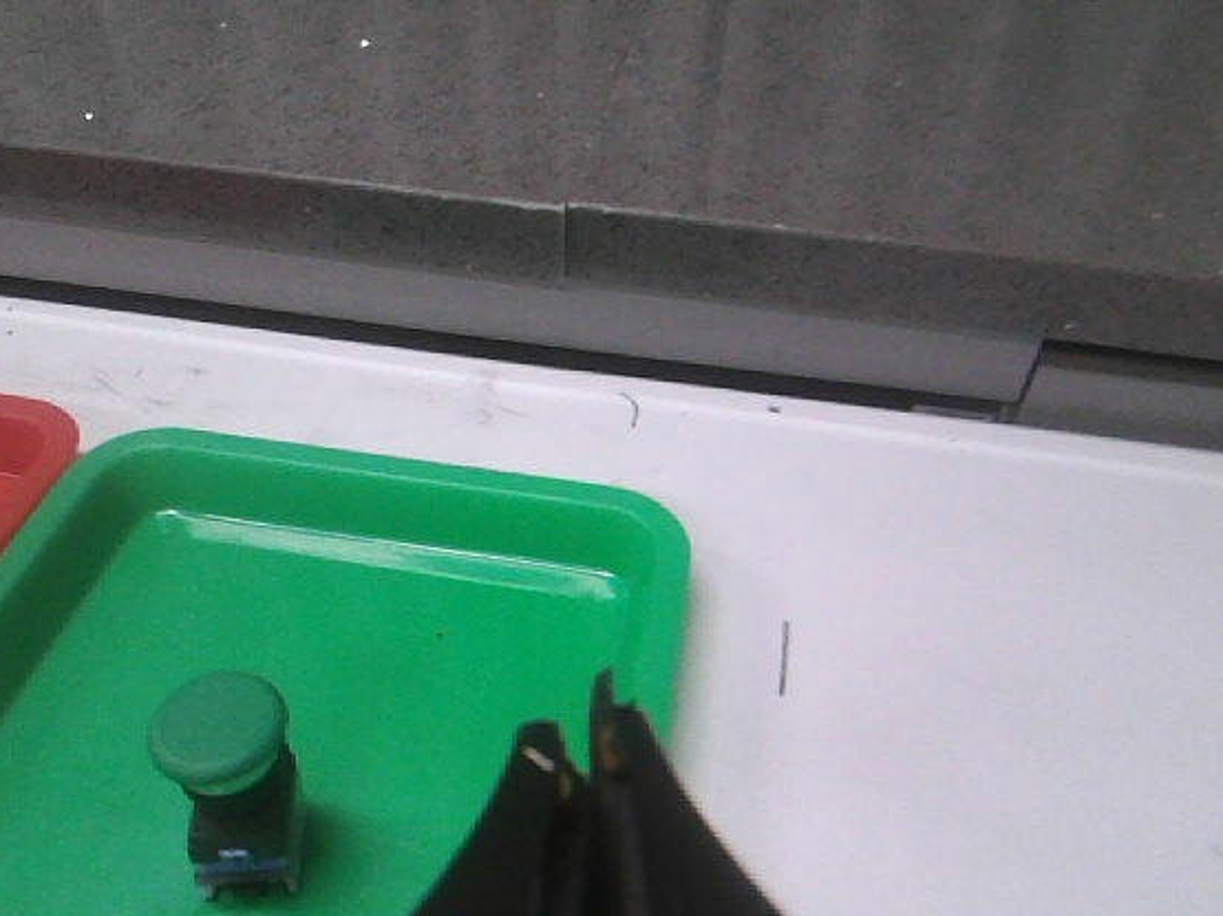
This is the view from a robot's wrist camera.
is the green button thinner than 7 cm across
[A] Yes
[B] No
A
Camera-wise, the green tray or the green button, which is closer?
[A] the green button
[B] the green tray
A
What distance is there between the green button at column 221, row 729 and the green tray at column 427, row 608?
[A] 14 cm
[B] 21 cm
A
